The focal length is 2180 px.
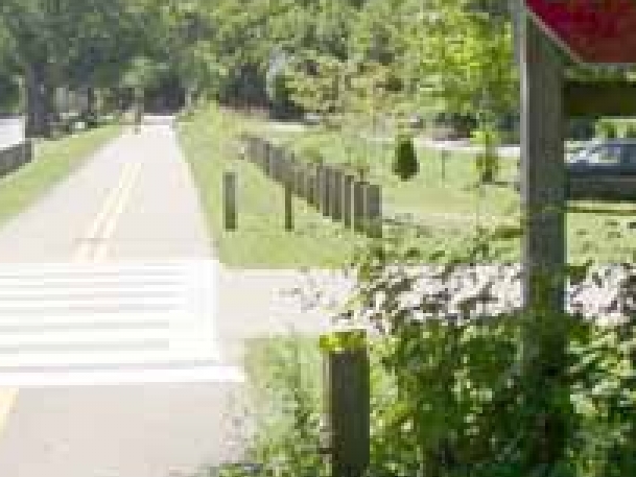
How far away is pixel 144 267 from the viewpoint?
23.7m

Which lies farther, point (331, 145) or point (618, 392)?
point (331, 145)

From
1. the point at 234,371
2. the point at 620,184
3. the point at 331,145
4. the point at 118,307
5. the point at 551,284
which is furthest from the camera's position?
the point at 331,145

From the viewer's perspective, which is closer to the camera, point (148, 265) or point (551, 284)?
point (551, 284)

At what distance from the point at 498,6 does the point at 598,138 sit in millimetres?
3265

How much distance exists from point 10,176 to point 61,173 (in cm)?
136

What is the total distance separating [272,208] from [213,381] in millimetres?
23089

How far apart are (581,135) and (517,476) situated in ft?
131

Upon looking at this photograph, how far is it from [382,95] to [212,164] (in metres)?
9.30

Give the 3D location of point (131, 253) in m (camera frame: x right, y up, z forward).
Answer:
(-2.25, -0.18, 26.26)

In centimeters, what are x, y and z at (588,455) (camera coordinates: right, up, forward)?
(81, -65, 669)

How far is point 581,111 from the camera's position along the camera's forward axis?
723 cm

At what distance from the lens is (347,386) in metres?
7.22

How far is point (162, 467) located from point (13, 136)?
64002 mm

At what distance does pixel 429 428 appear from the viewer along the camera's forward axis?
6.77 m

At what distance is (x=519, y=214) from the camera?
7359 mm

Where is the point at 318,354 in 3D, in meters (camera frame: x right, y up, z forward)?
(0.00, -0.69, 13.08)

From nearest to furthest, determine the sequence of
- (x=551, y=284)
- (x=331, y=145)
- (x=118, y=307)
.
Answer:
(x=551, y=284) < (x=118, y=307) < (x=331, y=145)

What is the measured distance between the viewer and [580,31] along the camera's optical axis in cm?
685

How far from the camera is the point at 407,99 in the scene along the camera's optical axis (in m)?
55.2

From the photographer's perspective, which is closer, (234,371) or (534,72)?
(534,72)

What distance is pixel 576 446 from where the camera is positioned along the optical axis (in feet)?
22.0

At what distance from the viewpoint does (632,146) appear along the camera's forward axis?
124 feet
